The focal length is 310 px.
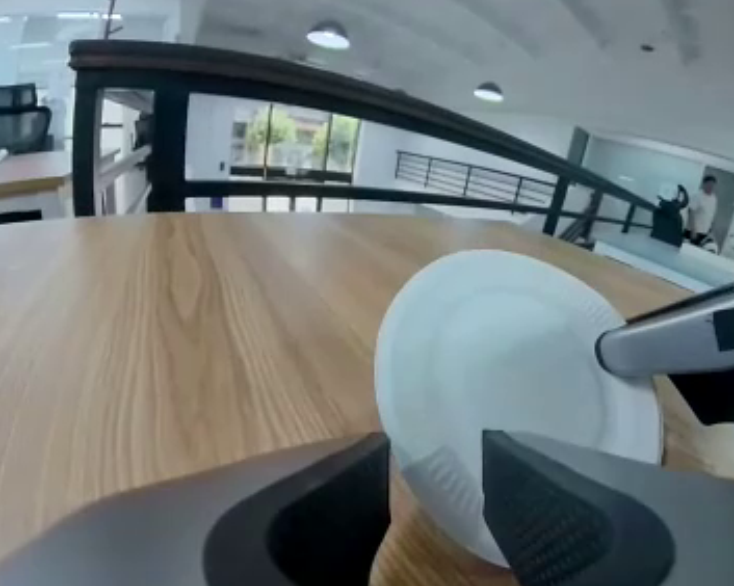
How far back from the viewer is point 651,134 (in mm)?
3556

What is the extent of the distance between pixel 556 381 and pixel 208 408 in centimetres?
17.9

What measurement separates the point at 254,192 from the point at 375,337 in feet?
1.683

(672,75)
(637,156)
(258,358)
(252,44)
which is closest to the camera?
(258,358)

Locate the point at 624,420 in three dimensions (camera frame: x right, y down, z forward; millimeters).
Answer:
(129, 70, 122)

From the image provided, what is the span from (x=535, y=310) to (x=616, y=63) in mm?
6646

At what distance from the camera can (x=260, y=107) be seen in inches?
255.90

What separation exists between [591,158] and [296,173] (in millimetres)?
6972

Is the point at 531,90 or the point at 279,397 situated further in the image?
the point at 531,90

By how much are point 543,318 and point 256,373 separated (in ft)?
0.550

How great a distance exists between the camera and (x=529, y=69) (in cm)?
487.9

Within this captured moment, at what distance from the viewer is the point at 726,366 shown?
8.3 centimetres

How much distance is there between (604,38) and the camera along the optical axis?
3250mm

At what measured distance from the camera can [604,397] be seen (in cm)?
13.3

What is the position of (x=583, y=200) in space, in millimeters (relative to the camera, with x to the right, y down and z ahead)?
(3854, -1696, 4670)

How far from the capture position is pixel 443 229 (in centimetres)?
60.1

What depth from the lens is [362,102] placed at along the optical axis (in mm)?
622

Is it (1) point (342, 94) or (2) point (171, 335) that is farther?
(1) point (342, 94)

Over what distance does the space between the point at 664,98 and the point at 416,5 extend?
4.475 m

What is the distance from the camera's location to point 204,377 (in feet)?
0.573

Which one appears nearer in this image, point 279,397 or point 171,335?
point 279,397

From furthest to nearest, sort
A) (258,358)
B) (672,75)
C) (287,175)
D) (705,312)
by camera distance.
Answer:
1. (287,175)
2. (672,75)
3. (258,358)
4. (705,312)

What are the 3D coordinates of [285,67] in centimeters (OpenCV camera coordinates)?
(-17.0, -41.5, 52.0)
